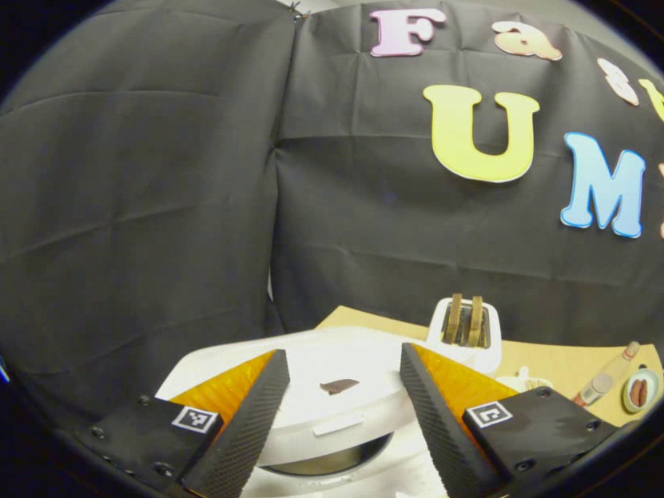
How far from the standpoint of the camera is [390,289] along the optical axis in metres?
0.764

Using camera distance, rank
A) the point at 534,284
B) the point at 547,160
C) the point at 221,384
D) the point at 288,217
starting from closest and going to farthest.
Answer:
1. the point at 221,384
2. the point at 547,160
3. the point at 534,284
4. the point at 288,217

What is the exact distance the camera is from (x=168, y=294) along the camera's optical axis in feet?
2.124

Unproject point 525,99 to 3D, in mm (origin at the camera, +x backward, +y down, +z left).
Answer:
(-433, -472, -538)

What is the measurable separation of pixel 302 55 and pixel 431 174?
0.727m

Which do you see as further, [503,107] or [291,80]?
[291,80]

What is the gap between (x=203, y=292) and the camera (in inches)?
29.52

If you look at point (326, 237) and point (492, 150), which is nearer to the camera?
point (492, 150)

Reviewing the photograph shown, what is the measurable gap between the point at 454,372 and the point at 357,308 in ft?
2.445

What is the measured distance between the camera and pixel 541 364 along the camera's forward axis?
1.338 feet

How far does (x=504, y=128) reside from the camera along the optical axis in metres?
0.500

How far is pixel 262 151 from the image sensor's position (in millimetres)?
809

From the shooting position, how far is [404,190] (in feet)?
2.207

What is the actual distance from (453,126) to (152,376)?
128.0cm

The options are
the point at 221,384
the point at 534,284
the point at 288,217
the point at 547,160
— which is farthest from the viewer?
the point at 288,217

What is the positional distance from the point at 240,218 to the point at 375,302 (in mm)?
544

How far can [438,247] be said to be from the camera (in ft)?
2.199

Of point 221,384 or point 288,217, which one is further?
point 288,217

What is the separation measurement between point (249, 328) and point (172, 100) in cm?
95.0

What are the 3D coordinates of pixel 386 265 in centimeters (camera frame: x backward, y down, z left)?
(-75.1, 5.8, -16.3)

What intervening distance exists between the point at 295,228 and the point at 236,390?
2.585 feet

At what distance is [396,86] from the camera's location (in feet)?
1.960

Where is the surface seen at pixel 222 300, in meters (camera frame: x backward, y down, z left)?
(-0.816, 0.208, 0.383)
